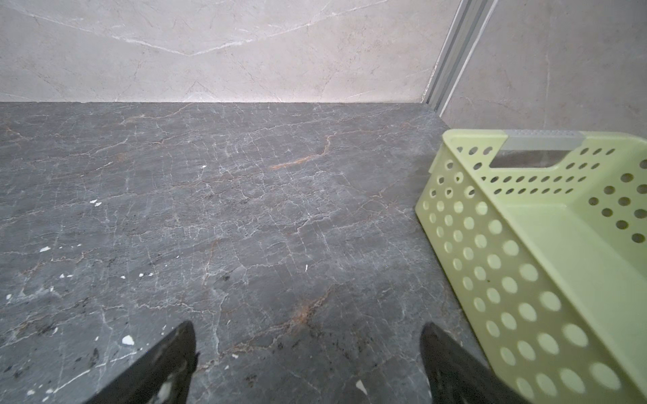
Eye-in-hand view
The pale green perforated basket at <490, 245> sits 135 mm from the gripper's fingertips.
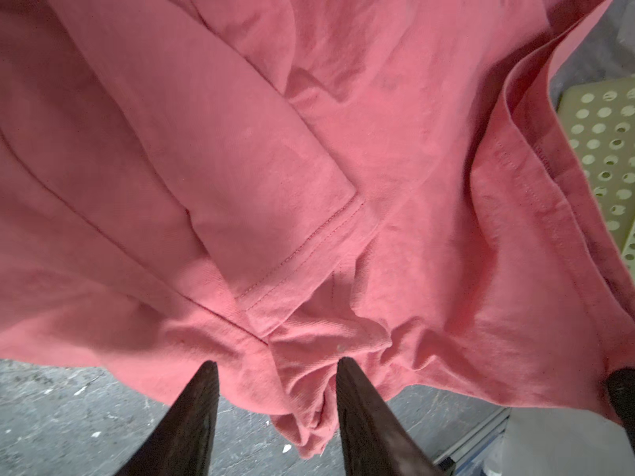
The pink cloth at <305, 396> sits 44 mm from the gripper's fingertips.
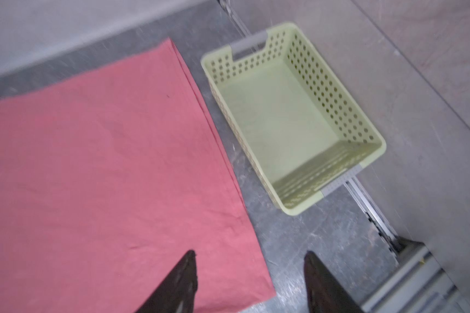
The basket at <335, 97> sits 342 mm from the gripper's fingertips.
